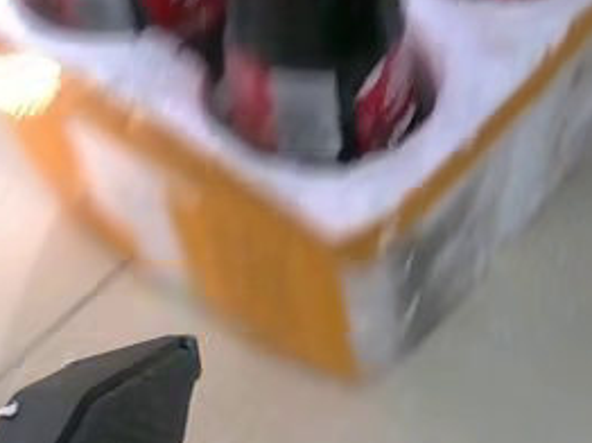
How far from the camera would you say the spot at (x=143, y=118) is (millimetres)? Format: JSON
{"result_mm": 243}
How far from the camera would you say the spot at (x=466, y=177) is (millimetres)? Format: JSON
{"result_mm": 242}
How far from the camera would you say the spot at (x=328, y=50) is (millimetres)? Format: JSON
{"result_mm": 216}
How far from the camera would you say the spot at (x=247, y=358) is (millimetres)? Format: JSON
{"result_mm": 303}
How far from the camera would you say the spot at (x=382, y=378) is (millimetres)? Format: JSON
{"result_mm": 293}
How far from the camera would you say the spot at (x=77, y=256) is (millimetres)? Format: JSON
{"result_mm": 342}
